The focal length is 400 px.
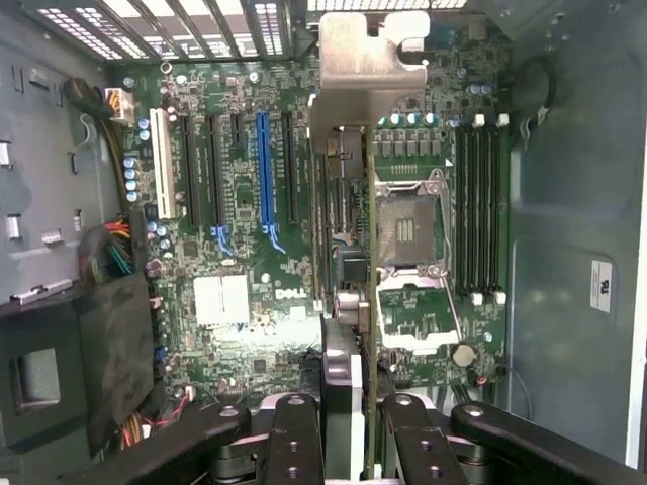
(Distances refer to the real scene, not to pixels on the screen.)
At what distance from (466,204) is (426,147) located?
6.1 cm

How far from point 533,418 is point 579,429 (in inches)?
2.65

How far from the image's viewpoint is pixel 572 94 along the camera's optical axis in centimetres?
25.4

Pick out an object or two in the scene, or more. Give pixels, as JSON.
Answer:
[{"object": "gpu", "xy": [350, 269]}]

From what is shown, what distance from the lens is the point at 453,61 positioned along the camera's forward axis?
324 millimetres

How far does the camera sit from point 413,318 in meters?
0.350

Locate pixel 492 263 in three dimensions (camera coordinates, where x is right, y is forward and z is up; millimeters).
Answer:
(147, 343, -14)

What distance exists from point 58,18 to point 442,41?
269mm

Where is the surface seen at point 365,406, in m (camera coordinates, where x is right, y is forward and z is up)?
(0.013, 0.120, -0.048)

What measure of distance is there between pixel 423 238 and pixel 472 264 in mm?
49

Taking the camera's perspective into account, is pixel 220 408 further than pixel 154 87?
No

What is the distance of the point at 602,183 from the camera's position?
22.7cm

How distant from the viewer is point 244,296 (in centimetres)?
33.3

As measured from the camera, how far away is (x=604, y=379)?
0.228 m

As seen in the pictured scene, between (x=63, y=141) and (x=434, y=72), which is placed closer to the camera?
(x=63, y=141)

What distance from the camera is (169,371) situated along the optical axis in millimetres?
344

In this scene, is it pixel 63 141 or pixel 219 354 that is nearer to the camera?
pixel 63 141

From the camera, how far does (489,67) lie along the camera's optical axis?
32.6 cm
